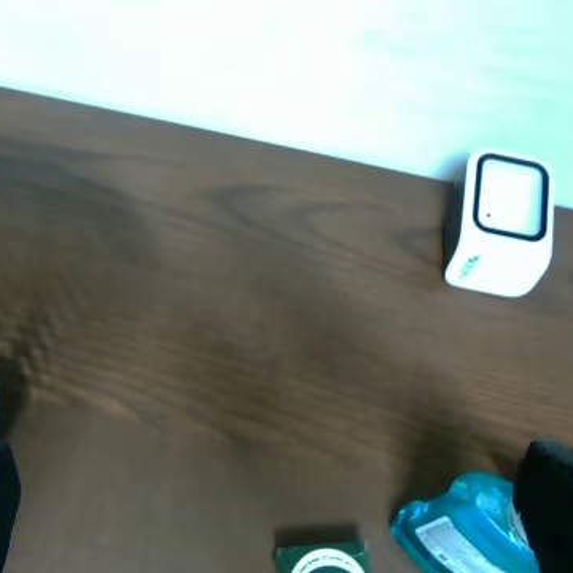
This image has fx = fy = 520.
Question: Estimate how far the teal bottle at pixel (459, 532) sits to the left or right of the gripper tips. No need to be exact.
Answer: right: 116 mm

Question: Do the fingers need to come up or go down in the wrist cam's view to aim at the teal bottle at pixel (459, 532)?
Answer: down

